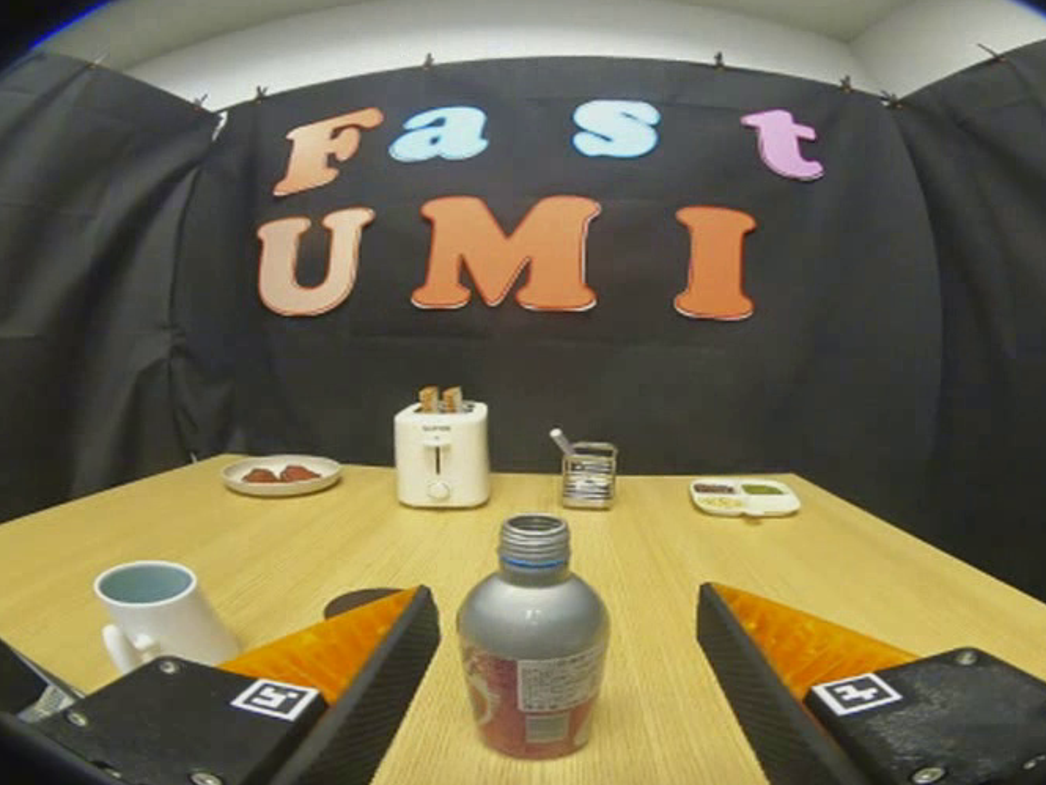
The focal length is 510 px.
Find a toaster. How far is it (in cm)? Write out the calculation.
Pixel: (442, 453)
Edges: (395, 457), (488, 453)
Span in pixels = √((488 - 395)² + (457 - 453)²) = 93 px
True span ≈ 13.9 cm
Distance from the camera = focal length × true span / span in pixels = 510 × 13.9 / 93 = 76.2 cm
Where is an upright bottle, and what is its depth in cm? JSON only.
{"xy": [532, 639], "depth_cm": 19.9}
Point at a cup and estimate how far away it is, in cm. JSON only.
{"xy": [158, 612], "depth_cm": 20.2}
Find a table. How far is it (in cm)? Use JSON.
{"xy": [664, 570], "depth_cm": 52.1}
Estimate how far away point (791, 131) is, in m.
0.874
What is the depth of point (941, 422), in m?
0.889
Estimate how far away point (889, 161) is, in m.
0.851
